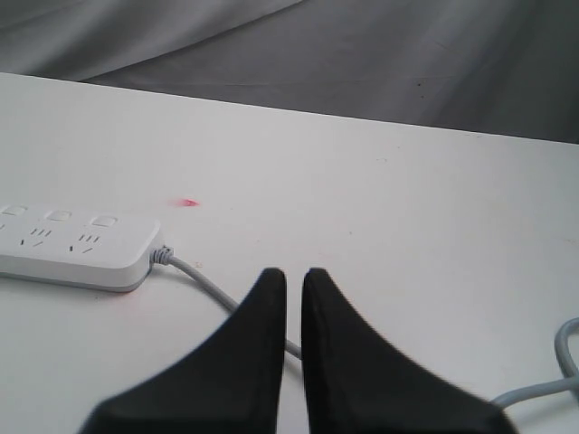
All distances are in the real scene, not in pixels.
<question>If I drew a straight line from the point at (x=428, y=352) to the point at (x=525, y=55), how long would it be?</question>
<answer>39.1 in.</answer>
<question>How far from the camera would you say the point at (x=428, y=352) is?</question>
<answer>13.2 in.</answer>
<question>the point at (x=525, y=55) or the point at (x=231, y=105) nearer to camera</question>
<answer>The point at (x=231, y=105).</answer>
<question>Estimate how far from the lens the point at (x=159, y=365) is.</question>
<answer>12.2 in.</answer>
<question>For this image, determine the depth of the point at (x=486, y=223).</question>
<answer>18.7 in.</answer>
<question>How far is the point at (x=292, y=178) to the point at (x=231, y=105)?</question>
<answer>9.4 in.</answer>
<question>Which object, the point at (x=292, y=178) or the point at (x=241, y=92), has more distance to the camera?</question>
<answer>The point at (x=241, y=92).</answer>
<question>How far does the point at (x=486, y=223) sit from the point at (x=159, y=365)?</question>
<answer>13.8 in.</answer>
